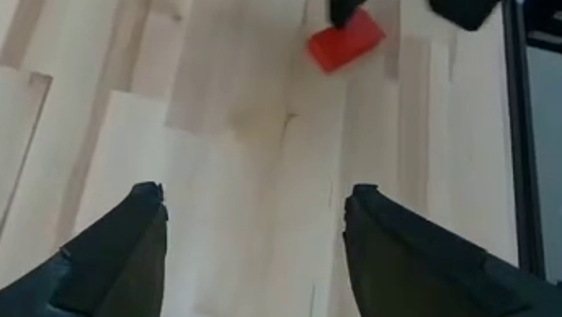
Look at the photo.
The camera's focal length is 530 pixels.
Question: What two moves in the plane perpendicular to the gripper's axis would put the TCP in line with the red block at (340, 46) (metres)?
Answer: You'd move 0.094 metres right and 0.038 metres down.

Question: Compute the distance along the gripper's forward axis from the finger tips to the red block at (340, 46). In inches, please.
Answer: 12.6 inches or so.

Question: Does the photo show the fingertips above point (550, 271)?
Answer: Yes.

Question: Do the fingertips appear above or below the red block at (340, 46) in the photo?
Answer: The fingertips appear below the red block at (340, 46) in the photo.

